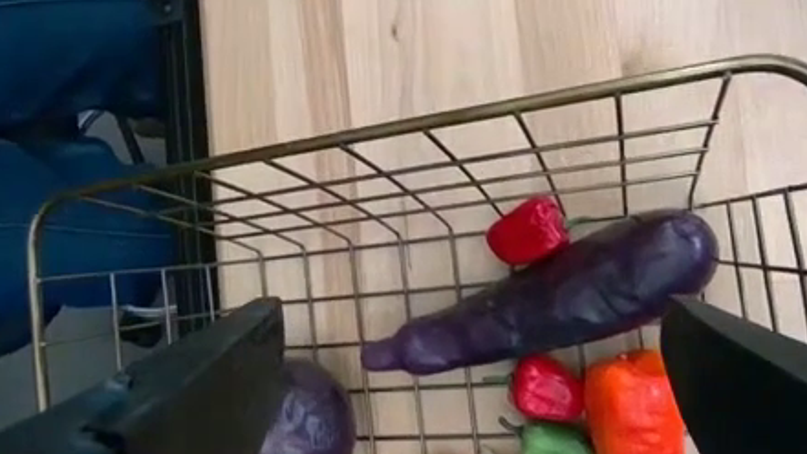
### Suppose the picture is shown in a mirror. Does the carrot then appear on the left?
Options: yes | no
yes

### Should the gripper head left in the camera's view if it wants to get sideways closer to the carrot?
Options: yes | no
no

